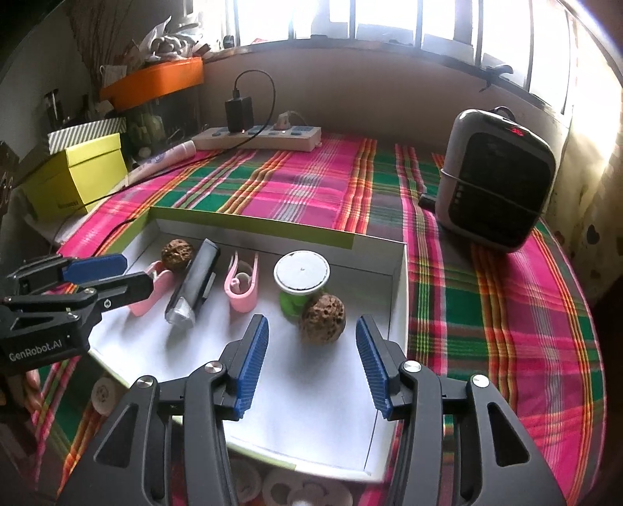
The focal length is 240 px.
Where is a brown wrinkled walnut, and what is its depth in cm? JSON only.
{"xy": [322, 318], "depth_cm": 13.0}
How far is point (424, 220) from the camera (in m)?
0.23
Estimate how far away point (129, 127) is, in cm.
38.7
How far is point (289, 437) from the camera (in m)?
0.10
